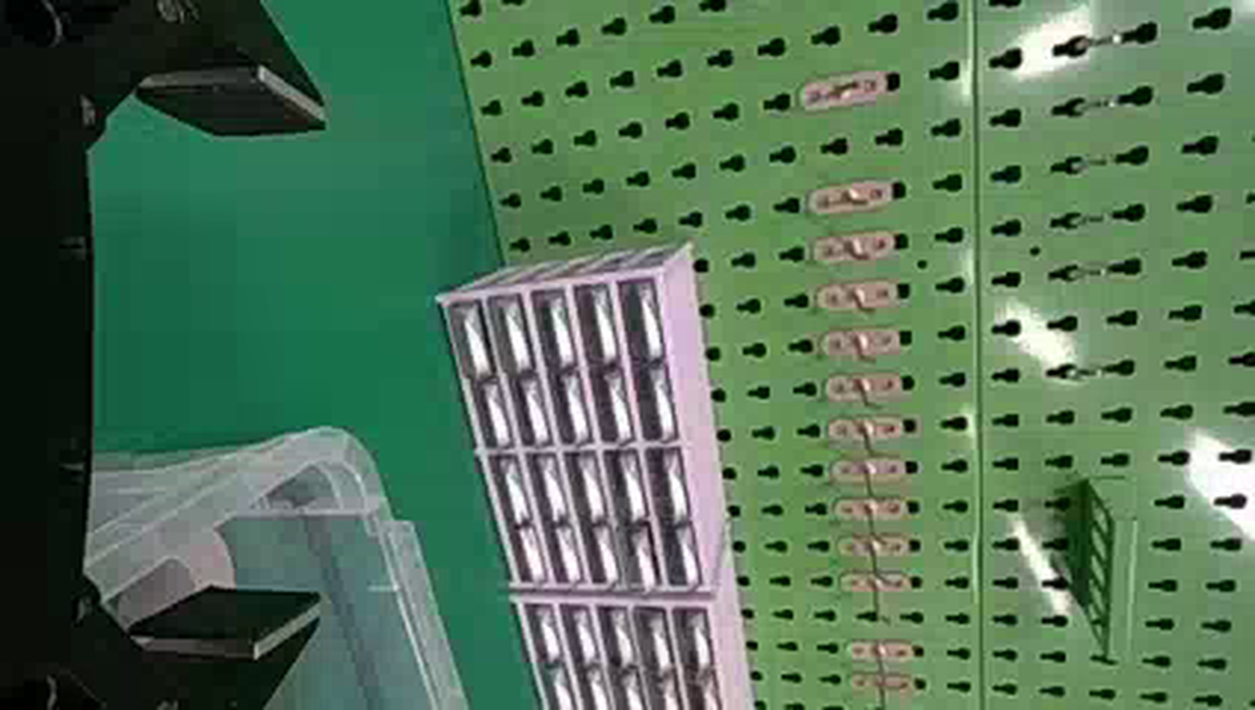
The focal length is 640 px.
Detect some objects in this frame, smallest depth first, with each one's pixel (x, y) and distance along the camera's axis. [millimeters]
- clear plastic bin: [303, 510]; 310 mm
- white drawer organizer: [587, 386]; 593 mm
- green pegboard: [1013, 229]; 612 mm

